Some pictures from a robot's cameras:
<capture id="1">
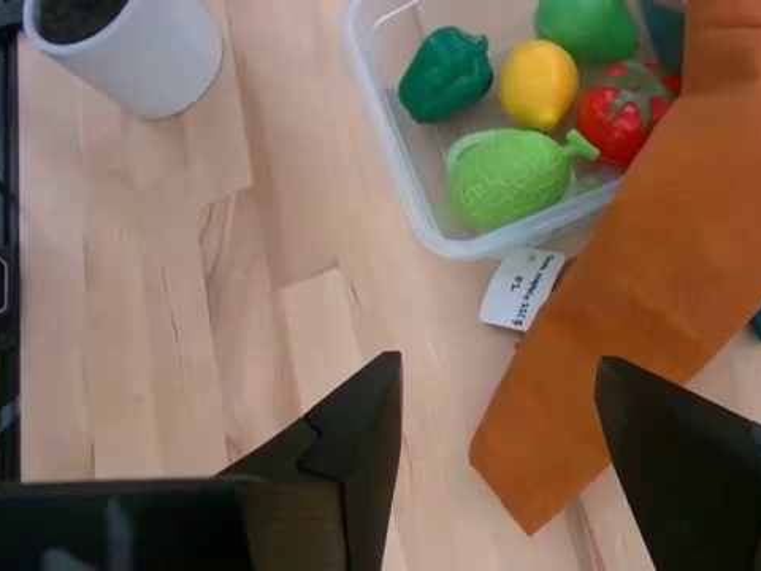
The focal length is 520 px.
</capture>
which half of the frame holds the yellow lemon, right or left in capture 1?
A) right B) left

A) right

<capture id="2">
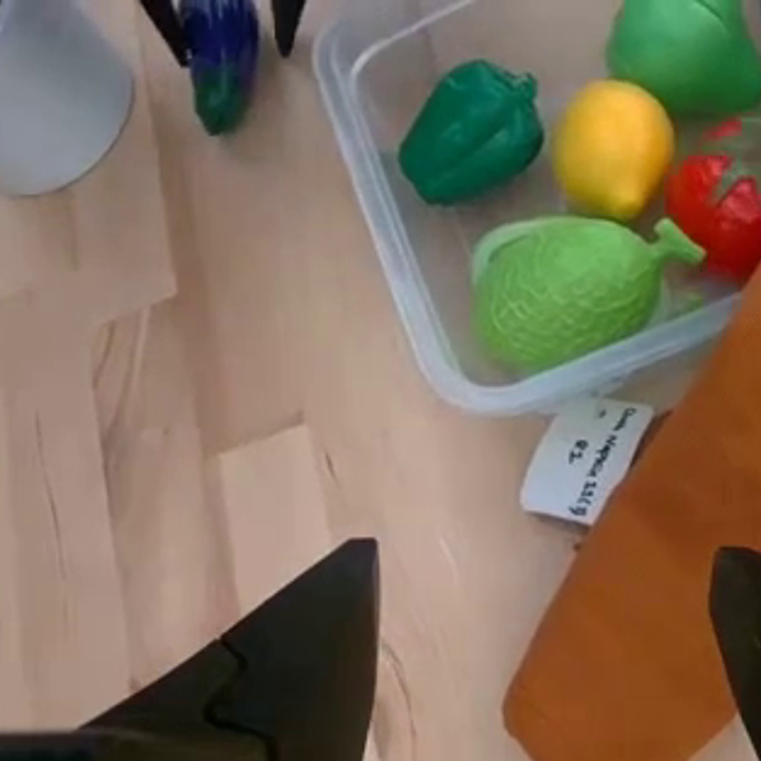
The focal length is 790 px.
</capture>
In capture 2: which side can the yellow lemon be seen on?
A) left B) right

B) right

